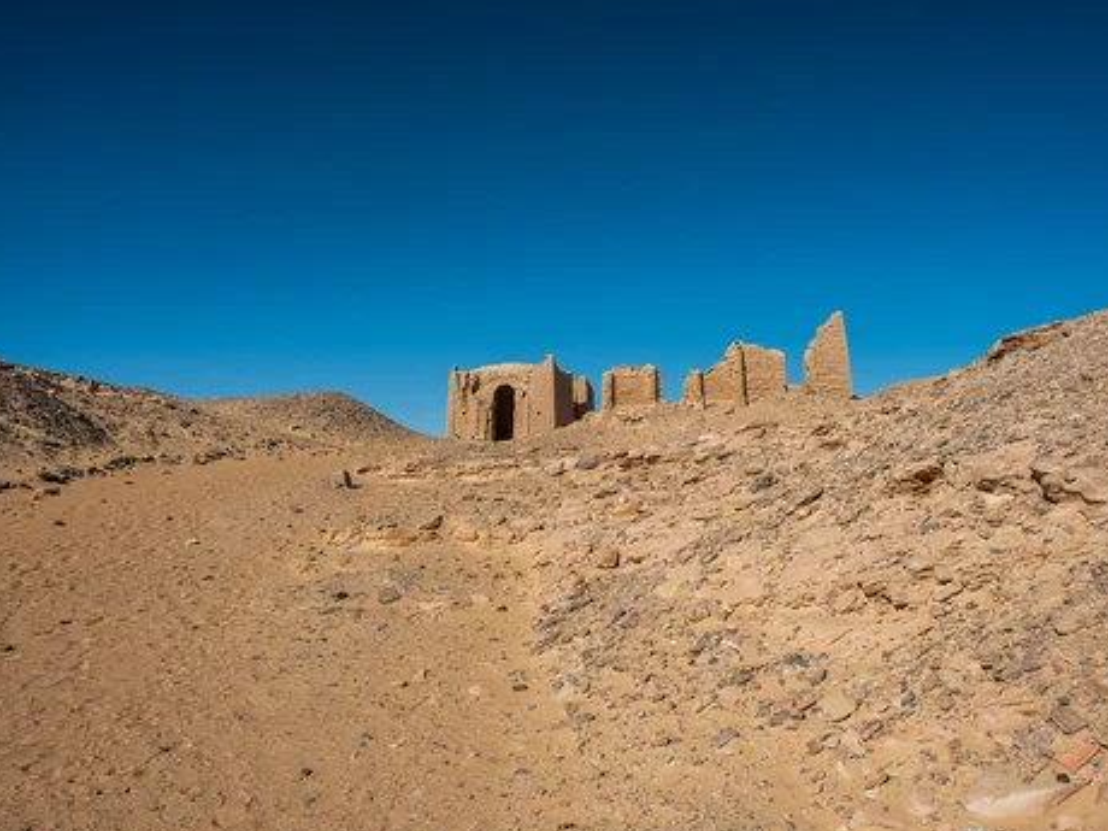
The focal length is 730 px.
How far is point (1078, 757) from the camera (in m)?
4.29
